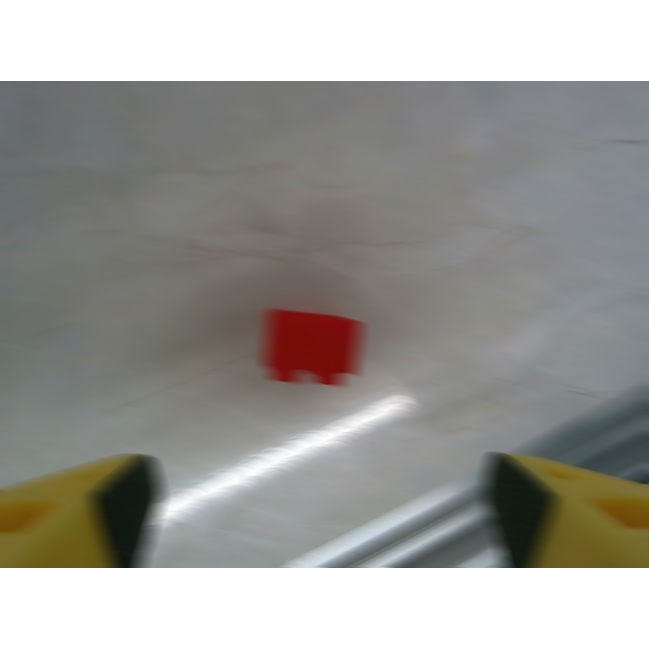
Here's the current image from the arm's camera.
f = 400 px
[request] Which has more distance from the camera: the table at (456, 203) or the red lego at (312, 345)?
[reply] table
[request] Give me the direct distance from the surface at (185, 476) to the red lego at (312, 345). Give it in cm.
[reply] 8.1
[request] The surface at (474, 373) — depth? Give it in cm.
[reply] 18.4
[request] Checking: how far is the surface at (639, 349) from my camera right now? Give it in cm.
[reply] 20.0
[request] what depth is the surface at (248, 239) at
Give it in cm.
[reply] 16.2
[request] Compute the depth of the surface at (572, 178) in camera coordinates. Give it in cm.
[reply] 18.6
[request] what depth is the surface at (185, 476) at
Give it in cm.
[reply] 16.4
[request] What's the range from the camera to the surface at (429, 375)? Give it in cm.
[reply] 18.0
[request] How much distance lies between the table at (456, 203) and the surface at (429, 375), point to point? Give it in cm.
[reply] 7.8
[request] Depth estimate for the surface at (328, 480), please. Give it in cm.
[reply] 17.5
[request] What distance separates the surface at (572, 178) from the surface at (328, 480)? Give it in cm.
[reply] 18.0
